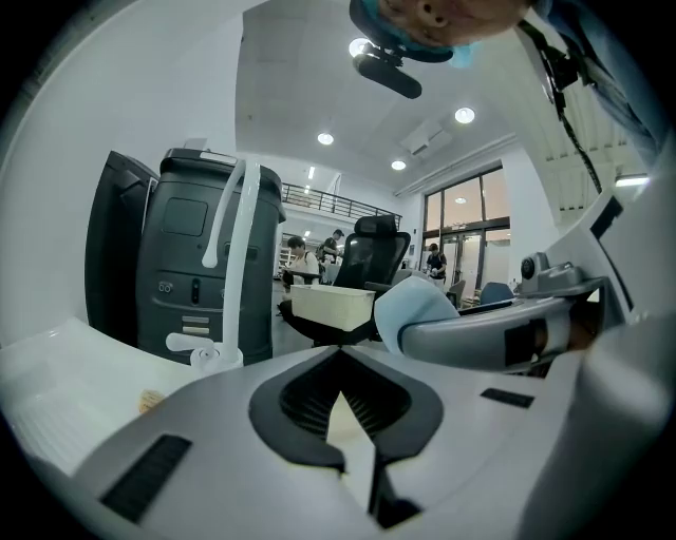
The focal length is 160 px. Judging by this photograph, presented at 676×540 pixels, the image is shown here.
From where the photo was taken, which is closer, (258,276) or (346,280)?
(258,276)

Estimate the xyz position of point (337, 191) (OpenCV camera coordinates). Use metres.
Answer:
(-0.031, -3.051, 5.840)

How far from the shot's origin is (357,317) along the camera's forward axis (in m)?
0.611

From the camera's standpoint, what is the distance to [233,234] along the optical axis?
12.4 centimetres

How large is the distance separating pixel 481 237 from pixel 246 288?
5.592m

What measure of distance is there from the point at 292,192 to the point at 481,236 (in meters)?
6.460

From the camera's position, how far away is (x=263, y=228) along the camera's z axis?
56.2cm

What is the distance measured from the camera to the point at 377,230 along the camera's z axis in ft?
3.563

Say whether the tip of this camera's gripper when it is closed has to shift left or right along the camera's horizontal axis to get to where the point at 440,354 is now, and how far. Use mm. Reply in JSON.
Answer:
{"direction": "right", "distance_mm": 49}

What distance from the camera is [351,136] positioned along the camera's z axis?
4177 mm

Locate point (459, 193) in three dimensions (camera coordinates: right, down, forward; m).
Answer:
(4.159, -2.603, 4.362)

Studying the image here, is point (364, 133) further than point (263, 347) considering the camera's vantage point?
Yes

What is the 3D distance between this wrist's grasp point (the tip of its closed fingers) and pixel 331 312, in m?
0.505

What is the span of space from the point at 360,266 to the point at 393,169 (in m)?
6.009

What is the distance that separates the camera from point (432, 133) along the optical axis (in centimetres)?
335.2

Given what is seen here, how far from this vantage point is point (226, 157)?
0.392 metres

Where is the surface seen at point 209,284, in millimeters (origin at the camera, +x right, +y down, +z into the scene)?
(-434, 50, 451)

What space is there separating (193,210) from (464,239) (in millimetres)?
5908

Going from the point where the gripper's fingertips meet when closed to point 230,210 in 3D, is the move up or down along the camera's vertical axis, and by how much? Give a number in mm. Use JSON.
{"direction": "up", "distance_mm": 259}

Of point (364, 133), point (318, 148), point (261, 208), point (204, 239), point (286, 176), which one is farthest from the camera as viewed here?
point (286, 176)

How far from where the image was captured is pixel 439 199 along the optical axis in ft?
16.934

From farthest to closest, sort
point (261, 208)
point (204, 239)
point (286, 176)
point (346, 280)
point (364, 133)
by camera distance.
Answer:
point (286, 176) → point (364, 133) → point (346, 280) → point (261, 208) → point (204, 239)

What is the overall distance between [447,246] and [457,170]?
8.456ft

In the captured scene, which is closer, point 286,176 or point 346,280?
point 346,280

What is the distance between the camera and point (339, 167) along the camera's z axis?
5569 millimetres

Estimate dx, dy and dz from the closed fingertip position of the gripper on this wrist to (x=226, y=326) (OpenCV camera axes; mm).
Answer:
(-113, 1, 18)

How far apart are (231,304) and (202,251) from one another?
474 mm
